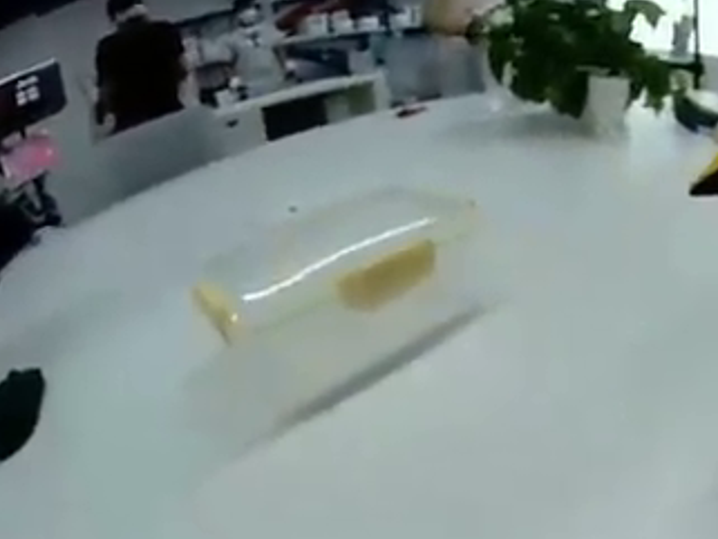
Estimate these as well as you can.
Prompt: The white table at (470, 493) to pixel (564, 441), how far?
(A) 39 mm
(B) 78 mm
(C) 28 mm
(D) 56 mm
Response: D

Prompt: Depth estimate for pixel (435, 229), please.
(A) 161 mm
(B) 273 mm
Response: B

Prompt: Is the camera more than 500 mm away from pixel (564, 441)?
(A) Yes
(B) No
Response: B

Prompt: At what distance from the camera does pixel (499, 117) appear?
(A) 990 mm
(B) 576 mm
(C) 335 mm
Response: A

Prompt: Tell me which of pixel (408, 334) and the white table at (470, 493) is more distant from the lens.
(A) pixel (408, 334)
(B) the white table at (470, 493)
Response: A

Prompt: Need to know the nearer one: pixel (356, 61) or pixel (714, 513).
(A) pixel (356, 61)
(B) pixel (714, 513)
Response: B

